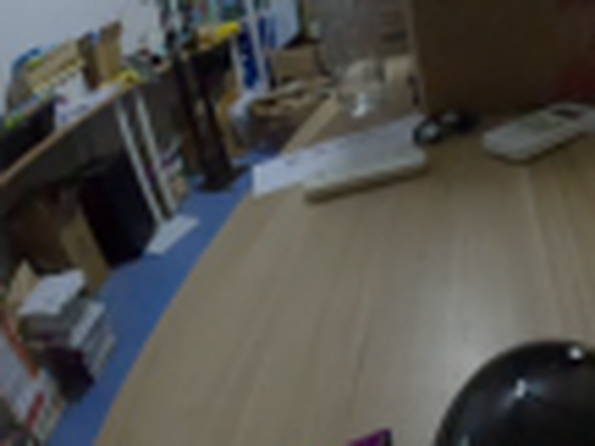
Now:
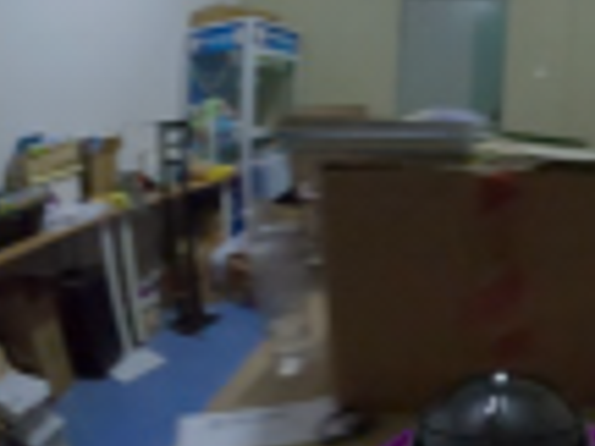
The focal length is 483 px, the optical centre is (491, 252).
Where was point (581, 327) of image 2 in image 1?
out of view
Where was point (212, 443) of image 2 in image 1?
[292, 174]
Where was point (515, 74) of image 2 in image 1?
out of view
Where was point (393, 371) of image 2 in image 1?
[488, 65]
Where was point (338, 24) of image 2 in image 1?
out of view
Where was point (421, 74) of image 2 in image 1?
out of view
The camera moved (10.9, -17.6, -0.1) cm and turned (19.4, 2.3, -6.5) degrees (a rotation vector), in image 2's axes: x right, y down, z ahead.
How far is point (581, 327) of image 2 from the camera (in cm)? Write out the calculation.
In image 1: out of view, so can't triangulate
Estimated depth ≈ 59.3 cm
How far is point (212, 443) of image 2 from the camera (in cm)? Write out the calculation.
In image 1: (292, 174)
Lens distortion: too large to triangulate
Estimated depth ≈ 48.1 cm
